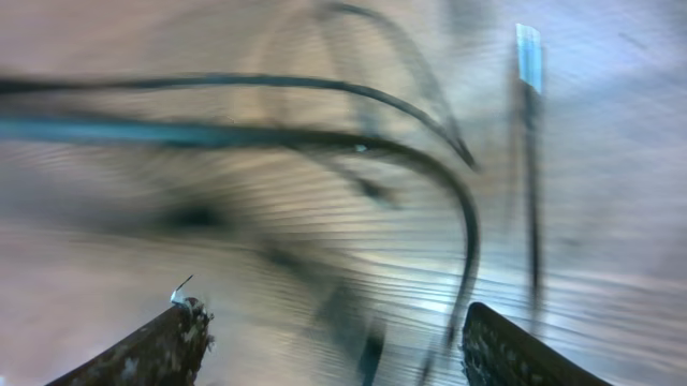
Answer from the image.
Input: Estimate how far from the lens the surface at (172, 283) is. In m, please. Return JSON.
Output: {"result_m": 0.374}
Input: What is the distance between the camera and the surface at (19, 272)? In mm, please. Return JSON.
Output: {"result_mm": 527}
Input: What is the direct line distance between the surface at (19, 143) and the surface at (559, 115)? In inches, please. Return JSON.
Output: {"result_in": 24.1}
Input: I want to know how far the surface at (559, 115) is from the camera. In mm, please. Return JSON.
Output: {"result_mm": 198}
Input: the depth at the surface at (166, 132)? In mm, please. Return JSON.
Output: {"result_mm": 337}
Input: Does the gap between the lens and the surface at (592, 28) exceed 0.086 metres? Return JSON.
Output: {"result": true}
